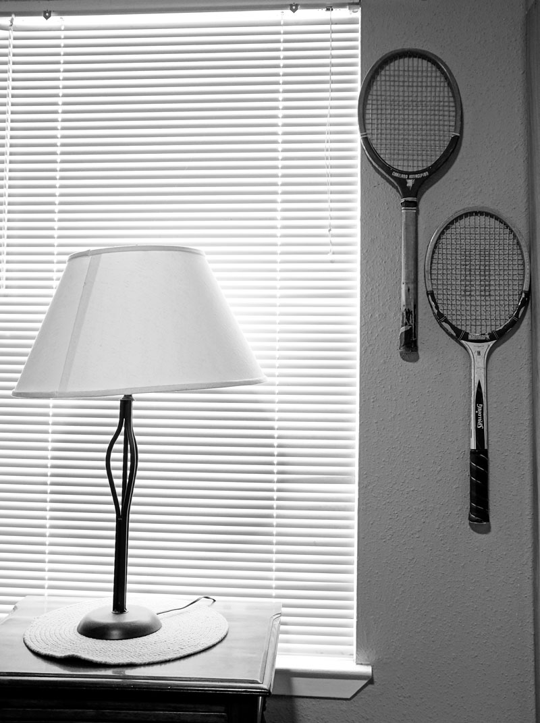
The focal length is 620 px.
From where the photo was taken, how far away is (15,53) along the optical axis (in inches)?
65.9

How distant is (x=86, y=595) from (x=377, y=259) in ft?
3.69

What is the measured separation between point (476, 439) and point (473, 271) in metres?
0.40

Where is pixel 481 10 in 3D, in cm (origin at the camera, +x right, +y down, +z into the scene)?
(53, -87, 155)

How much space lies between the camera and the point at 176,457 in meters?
1.60

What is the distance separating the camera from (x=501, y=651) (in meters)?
1.46

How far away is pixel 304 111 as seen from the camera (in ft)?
5.28

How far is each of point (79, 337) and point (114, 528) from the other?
2.39ft

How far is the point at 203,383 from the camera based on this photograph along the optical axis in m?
1.06

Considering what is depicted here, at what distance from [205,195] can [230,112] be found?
0.75 ft

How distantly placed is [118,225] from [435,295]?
0.83 m

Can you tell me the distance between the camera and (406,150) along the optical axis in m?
1.51

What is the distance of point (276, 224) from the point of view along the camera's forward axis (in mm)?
1599

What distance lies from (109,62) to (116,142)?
215 millimetres

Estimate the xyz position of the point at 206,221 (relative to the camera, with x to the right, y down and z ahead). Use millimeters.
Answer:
(-164, -366, 1621)

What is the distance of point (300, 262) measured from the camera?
1601 millimetres

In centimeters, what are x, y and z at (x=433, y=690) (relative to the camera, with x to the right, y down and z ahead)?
(39, 78, 147)

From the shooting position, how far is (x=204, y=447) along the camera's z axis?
1.60 meters
